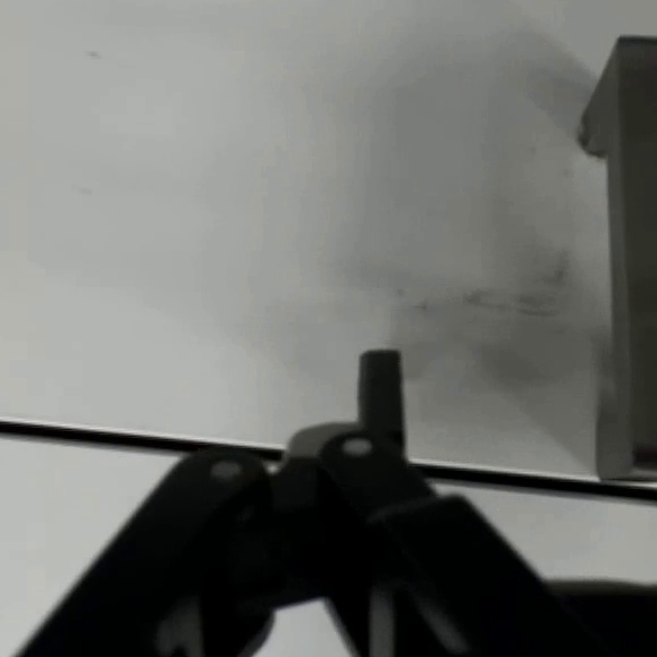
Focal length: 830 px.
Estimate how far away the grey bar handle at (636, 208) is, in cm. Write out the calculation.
Real span ≈ 9.1 cm
Edges: (628, 36), (650, 479)
Span in pixels = sqrt((650 - 628)^2 + (479 - 36)^2) = 444 px
Depth = focal length * real span / span in pixels = 830 * 9.1 / 444 = 17.0 cm
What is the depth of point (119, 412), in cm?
18.5
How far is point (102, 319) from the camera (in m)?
0.189
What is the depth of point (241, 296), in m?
0.191
